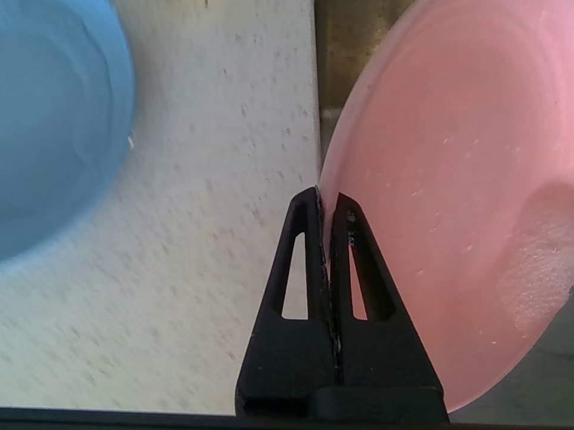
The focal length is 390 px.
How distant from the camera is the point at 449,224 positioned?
0.205m

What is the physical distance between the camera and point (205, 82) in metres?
0.252

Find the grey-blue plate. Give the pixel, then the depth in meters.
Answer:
[0,132], 0.247 meters

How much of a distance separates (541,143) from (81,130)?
0.272 m

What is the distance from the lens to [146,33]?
25.3 cm

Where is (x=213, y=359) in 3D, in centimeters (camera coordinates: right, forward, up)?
(-4.6, 24.2, -9.1)

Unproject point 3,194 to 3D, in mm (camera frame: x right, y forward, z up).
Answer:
(-181, 242, 13)

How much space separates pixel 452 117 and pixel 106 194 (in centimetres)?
20.7

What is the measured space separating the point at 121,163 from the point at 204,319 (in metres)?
0.111

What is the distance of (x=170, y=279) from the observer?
246 mm

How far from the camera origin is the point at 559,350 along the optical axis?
1.433 ft

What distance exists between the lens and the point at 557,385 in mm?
433

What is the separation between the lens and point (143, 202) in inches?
9.75

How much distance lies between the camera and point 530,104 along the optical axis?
201 millimetres

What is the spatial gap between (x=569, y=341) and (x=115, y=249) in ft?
1.599
